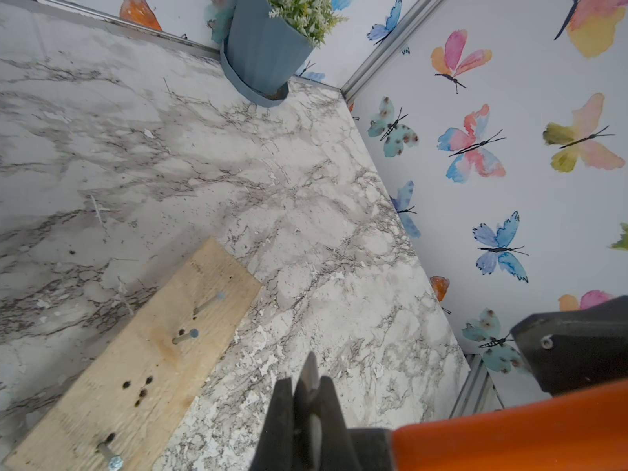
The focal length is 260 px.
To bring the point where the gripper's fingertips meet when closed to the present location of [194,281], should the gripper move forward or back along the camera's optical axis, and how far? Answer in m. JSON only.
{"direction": "forward", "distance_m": 0.156}

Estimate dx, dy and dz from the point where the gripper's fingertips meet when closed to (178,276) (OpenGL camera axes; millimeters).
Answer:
(-122, 15, -147)

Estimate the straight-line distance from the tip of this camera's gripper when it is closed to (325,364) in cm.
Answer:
30.1

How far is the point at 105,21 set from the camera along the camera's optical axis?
32.9cm

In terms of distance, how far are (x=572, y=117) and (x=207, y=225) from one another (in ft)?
2.09

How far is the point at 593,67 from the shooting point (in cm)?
47.7

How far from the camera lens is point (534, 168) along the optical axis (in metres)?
0.55

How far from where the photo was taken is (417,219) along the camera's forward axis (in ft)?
2.33

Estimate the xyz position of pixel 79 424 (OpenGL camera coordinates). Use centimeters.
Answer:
(-16.0, -12.0, -16.5)

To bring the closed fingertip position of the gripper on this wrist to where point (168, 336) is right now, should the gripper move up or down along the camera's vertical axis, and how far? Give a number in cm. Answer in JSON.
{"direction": "down", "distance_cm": 3.0}

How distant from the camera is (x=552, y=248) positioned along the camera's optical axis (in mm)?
552

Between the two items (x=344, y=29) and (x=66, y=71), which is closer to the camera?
(x=66, y=71)

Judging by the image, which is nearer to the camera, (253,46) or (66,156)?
(66,156)

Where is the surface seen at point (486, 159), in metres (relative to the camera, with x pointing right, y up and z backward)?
(0.362, 0.151, -0.594)

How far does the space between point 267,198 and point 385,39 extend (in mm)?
503

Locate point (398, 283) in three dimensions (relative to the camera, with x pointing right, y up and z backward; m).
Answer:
(0.174, -0.096, -0.573)

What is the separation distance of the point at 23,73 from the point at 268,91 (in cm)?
32.1

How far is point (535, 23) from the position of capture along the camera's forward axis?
51.2 centimetres

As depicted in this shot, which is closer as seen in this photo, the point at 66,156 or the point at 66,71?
the point at 66,156

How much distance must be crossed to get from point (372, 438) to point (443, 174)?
67.0cm

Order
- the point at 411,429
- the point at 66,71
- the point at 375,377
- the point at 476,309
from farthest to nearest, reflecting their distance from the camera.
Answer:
the point at 476,309 → the point at 375,377 → the point at 66,71 → the point at 411,429

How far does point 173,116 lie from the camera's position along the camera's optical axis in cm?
34.3

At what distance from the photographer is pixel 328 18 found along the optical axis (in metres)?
0.39

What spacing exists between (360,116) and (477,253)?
1.456 feet

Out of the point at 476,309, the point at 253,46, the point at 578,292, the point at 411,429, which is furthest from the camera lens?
the point at 476,309

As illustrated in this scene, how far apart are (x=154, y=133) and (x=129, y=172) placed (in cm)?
6.4

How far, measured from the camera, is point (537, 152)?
54.1 centimetres
